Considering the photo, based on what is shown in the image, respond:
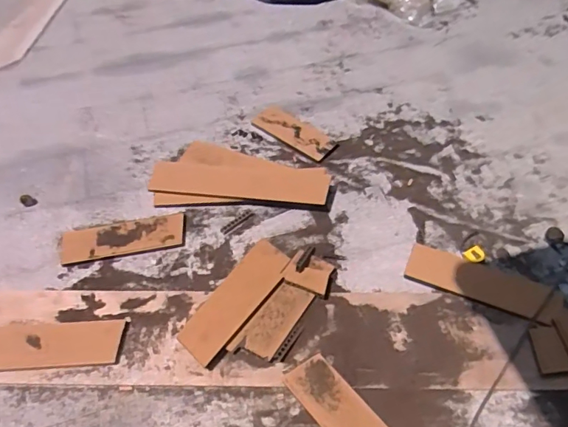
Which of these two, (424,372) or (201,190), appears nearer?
(424,372)

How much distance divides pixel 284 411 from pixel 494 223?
107.9 centimetres

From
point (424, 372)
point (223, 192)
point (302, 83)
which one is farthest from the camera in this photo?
point (302, 83)

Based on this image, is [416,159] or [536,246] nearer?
[536,246]

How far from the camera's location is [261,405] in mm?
1456

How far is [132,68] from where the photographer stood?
235.1 cm

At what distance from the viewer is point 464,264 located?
5.726 feet

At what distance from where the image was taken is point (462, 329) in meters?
1.585

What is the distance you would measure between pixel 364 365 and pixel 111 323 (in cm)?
84.0

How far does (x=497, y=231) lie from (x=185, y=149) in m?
1.317

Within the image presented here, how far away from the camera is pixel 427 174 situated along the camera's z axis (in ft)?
6.612

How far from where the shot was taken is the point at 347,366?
1.521m

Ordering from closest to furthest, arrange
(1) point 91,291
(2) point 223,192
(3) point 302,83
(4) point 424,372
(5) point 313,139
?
(4) point 424,372
(1) point 91,291
(2) point 223,192
(5) point 313,139
(3) point 302,83

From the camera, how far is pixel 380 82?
2.384 m

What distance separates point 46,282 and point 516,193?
1.846 m

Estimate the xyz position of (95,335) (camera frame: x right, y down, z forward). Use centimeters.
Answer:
(-61.6, 39.9, 155.9)

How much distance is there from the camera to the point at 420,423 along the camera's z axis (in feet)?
4.624

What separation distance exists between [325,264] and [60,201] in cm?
108.7

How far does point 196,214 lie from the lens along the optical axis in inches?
74.75

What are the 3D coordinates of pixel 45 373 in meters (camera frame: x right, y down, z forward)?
(-0.748, 0.501, 1.496)

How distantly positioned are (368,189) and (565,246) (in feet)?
2.504

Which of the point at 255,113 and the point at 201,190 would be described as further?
the point at 255,113

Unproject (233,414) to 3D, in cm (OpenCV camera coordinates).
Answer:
(-15.3, 60.7, 144.0)
